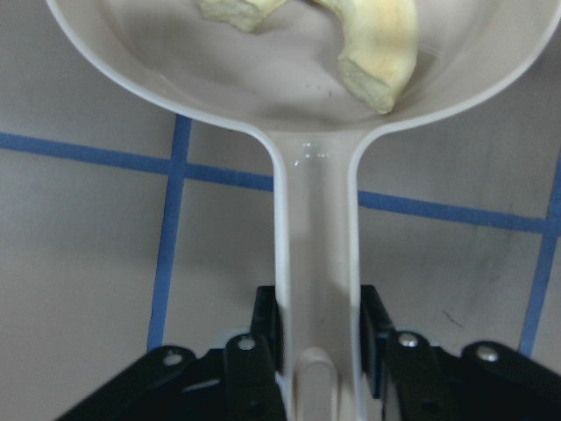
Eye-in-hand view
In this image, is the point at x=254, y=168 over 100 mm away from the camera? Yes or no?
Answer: Yes.
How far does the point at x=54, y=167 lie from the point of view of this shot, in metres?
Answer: 0.250 m, roughly.
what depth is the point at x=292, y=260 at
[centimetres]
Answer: Estimated at 14.9 cm.
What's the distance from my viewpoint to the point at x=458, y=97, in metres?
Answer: Looks like 0.165 m.
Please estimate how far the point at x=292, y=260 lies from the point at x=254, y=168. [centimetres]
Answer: About 11.3 cm.
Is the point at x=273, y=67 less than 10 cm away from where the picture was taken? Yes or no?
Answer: No.
